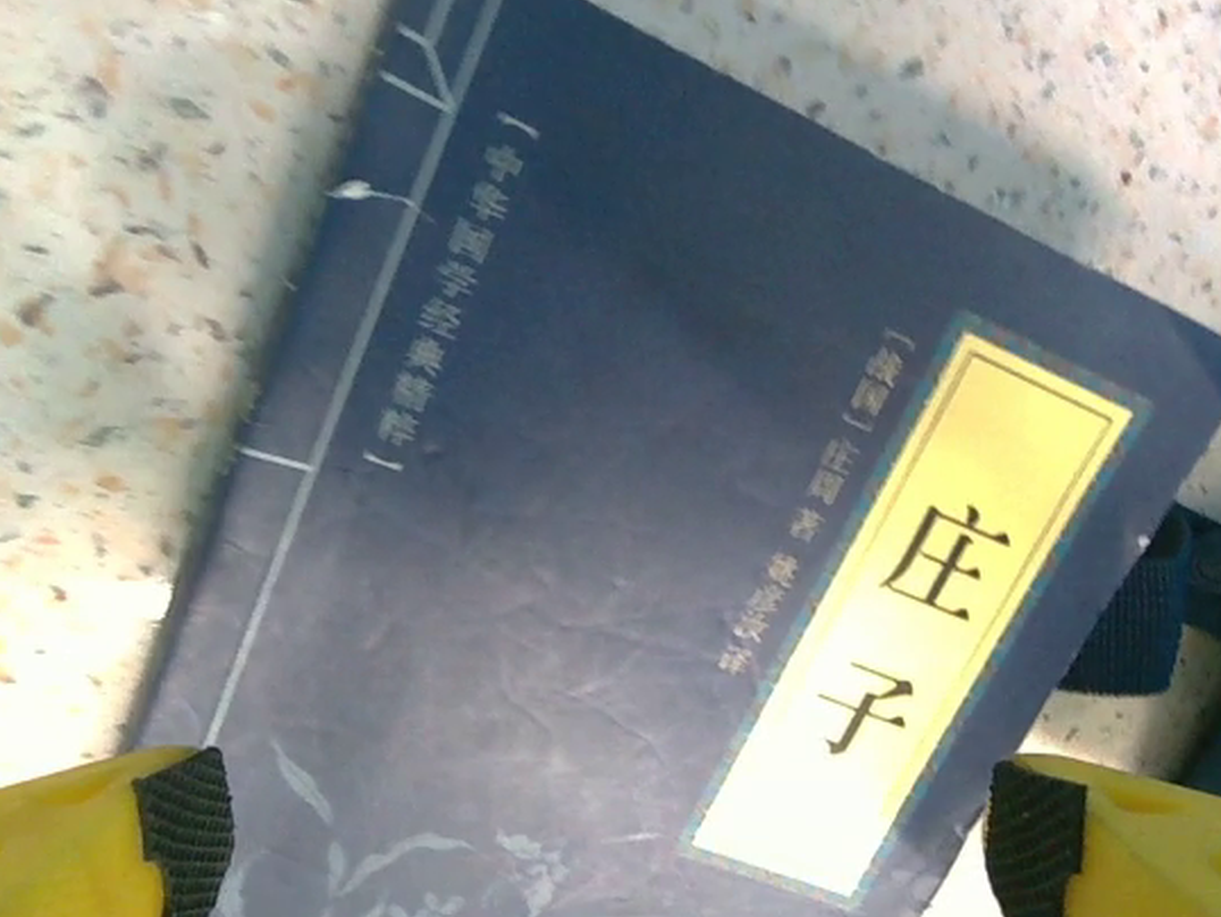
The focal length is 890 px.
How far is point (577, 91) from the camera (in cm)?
11.0
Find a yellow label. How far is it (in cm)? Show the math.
Pixel: (999, 461)
Opposite edges: (778, 875), (1049, 371)
Size in the image = sqrt((1049 - 778)^2 + (875 - 371)^2) = 572 px
Physical size ≈ 9.2 cm
Distance = focal length * physical size / size in the image = 890 * 9.2 / 572 = 14.3 cm
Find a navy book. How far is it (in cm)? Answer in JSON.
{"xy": [695, 484], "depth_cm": 12.7}
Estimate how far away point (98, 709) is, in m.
0.128
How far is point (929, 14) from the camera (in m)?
0.138
